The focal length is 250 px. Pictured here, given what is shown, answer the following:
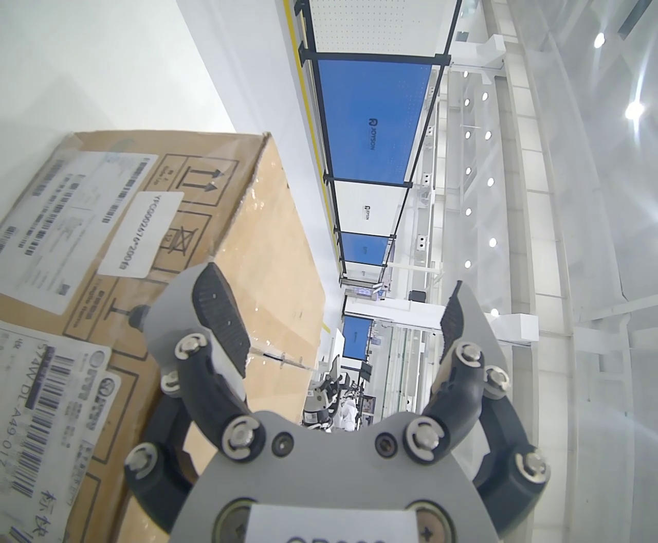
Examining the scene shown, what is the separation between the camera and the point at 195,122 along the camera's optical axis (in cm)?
28.4

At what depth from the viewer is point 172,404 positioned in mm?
77

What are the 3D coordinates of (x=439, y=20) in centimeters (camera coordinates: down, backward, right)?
(-168.4, -150.9, 70.1)

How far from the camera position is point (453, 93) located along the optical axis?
6417mm

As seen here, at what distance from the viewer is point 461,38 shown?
16.426ft

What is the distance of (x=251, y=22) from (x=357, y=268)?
467.2 cm

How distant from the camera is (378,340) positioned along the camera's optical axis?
7059 mm

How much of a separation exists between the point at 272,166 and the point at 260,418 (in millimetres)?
147

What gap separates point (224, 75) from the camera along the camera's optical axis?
114.7 cm

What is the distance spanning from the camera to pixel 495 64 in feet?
16.736

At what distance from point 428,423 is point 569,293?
5.725 metres

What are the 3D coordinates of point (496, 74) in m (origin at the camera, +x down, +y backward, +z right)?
(-4.546, -5.263, 3.725)

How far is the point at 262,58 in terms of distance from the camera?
1410 mm

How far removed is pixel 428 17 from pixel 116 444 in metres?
2.378

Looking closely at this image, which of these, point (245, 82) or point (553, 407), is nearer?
point (245, 82)

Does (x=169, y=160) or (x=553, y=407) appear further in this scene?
(x=553, y=407)

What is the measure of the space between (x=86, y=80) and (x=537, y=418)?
19.824ft

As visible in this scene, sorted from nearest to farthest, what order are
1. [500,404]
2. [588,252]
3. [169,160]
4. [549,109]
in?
[500,404] < [169,160] < [588,252] < [549,109]

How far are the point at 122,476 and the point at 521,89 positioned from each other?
7392 mm

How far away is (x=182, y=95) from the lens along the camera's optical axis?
10.20 inches

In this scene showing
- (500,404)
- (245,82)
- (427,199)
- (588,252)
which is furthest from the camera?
(427,199)

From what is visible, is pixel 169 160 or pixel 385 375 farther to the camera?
pixel 385 375

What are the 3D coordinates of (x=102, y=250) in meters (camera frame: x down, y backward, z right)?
(-0.011, -0.120, -0.119)
